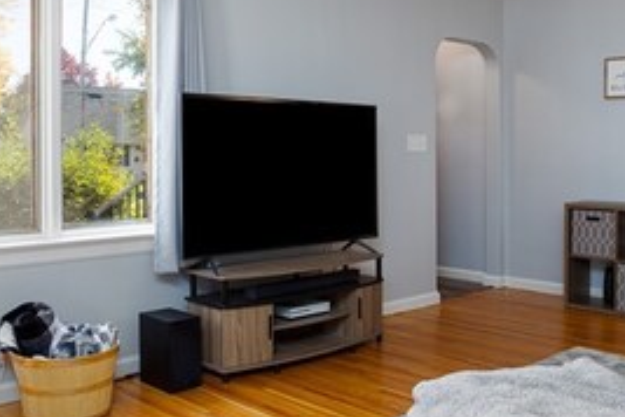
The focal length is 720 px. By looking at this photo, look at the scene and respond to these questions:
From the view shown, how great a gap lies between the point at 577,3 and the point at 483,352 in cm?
311

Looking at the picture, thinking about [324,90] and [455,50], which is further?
[455,50]

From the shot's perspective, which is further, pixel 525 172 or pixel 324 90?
pixel 525 172

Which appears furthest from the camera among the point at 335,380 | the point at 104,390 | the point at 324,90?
the point at 324,90

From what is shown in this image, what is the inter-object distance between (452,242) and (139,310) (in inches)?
147

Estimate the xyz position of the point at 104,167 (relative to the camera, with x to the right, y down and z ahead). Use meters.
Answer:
(-1.13, -0.23, 3.86)

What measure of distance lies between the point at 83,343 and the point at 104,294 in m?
0.53

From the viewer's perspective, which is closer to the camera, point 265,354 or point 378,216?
point 265,354

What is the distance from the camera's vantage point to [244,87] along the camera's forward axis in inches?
167

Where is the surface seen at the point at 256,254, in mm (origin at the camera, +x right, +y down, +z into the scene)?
(-345, 271, 4401)

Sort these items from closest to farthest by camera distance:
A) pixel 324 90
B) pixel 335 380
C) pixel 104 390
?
1. pixel 104 390
2. pixel 335 380
3. pixel 324 90

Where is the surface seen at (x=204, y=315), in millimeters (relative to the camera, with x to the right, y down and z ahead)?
(-564, 549, 3780)

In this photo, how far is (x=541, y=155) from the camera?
6117 millimetres

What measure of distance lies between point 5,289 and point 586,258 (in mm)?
4154

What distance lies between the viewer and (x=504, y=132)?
249 inches

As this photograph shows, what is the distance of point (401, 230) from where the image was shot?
5320mm

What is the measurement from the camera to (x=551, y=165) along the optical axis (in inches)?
239

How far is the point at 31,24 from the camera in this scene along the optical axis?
11.6ft

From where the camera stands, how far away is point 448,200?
6.88 m

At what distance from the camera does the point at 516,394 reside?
1.85 metres

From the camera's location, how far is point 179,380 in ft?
11.7

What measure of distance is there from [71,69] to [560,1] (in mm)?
4106

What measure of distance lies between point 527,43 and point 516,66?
222 millimetres
